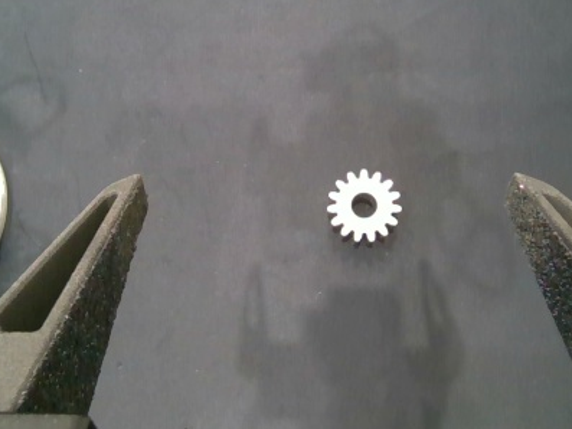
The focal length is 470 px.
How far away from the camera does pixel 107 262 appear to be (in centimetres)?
9.8

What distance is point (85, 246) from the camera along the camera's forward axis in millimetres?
101

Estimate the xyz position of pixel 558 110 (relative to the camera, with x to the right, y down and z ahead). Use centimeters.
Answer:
(17.0, -6.5, 29.1)

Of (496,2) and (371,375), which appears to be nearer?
(371,375)

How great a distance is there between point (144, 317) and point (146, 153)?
10.8 centimetres

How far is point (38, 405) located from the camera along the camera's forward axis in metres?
0.071

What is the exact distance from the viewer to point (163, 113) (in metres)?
0.316

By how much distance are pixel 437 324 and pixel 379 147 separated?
0.375 feet

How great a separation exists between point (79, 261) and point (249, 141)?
223 mm

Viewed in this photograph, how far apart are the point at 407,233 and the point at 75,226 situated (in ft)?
0.734

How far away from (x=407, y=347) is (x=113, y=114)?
0.245 m

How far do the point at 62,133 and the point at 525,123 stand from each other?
30.6 centimetres

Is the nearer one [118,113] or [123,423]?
[123,423]

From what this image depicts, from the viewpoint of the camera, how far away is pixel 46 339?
2.96 inches

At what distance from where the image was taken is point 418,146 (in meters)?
0.296

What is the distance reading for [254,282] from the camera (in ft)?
0.962

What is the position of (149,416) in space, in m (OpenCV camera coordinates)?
(-0.084, 0.124, 0.287)

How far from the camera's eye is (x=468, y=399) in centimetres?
27.1

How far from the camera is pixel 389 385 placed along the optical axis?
27.6 centimetres

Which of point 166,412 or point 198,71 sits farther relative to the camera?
point 198,71

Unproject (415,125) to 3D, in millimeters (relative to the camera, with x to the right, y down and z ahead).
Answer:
(83, -57, 298)
